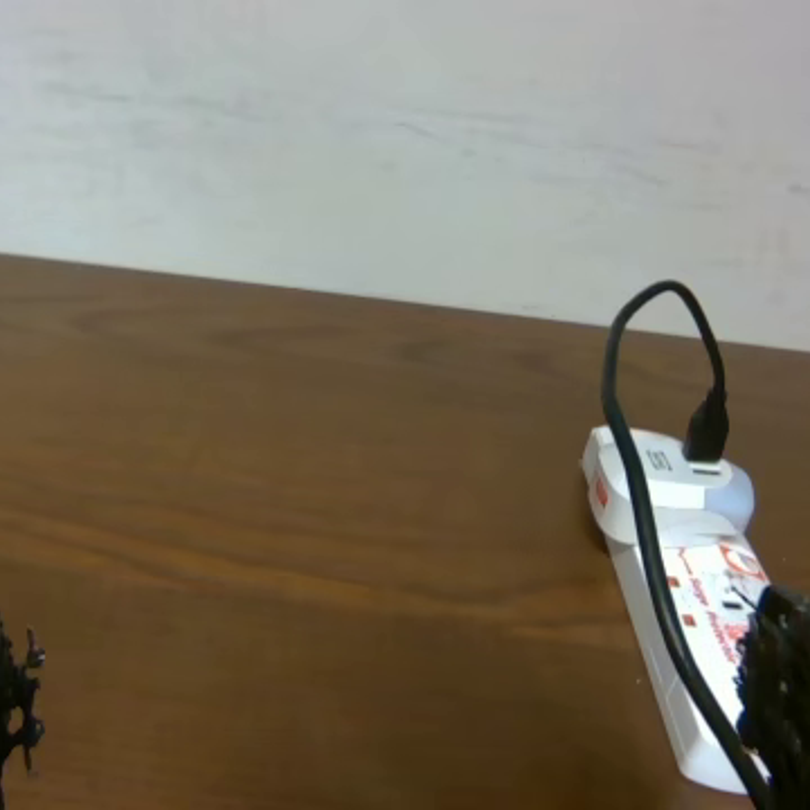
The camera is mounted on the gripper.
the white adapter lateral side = Right
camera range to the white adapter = 33.3cm
